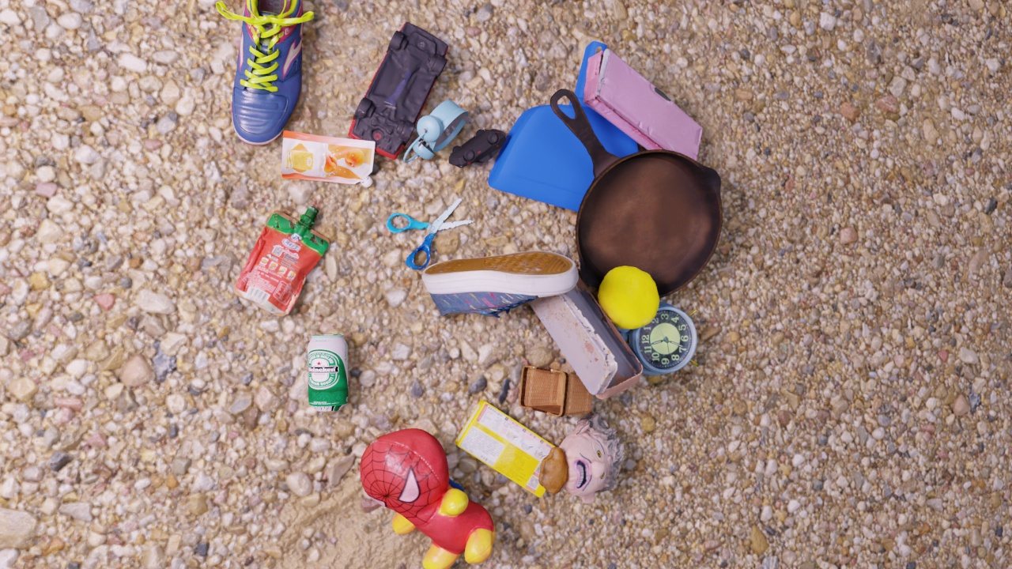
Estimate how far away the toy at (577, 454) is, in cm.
104.1
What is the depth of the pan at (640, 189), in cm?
105.6
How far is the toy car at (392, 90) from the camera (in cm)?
101.7
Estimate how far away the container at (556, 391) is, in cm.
104.3
